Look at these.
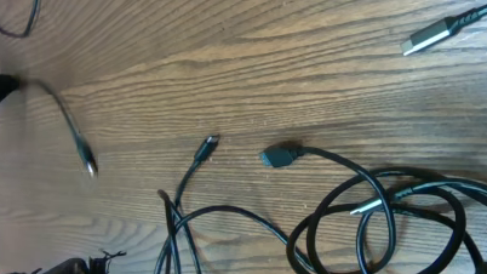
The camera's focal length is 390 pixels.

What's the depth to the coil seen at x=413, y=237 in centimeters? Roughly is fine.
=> 24 cm
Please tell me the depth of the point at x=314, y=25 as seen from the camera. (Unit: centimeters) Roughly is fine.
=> 26 cm
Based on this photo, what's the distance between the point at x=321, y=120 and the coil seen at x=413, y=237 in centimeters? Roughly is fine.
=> 10 cm
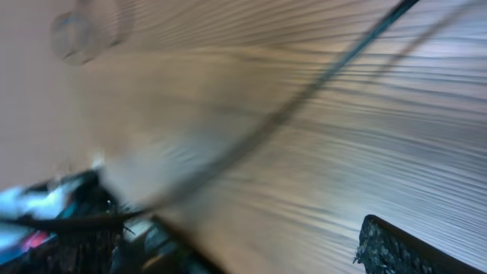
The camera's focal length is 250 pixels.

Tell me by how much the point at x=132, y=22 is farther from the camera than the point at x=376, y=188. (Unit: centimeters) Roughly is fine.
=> 24 cm
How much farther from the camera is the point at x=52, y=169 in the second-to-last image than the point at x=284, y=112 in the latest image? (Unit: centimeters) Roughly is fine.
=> 29 cm
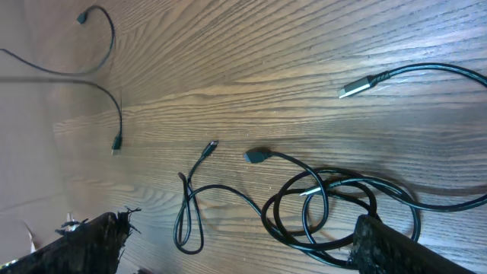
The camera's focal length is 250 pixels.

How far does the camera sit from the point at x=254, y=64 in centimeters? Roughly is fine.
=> 28 cm
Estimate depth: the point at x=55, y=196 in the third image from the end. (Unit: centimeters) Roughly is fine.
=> 57 cm
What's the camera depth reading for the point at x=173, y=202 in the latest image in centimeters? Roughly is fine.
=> 43 cm
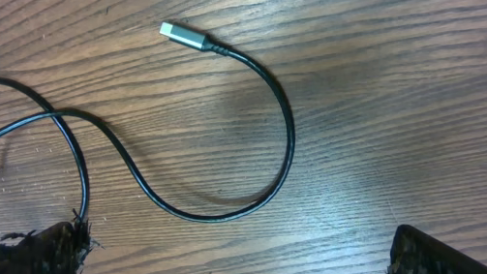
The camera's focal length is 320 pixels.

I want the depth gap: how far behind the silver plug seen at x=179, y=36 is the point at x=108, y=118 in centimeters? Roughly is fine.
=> 4 cm
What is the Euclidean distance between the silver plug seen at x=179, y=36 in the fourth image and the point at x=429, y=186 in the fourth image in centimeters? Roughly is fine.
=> 18 cm
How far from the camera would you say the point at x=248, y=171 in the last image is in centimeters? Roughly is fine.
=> 22 cm
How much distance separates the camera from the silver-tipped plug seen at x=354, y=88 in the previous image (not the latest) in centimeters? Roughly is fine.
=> 22 cm
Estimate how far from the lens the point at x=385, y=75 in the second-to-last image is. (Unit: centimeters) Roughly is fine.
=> 20 cm
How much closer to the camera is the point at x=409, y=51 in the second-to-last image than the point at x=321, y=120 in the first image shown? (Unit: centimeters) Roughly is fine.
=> 8 cm
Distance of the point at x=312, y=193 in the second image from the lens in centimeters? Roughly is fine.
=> 27 cm
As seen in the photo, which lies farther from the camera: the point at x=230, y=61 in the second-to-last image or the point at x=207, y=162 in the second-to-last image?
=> the point at x=207, y=162 in the second-to-last image
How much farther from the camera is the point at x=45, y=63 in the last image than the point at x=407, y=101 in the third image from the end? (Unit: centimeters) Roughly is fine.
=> 3 cm
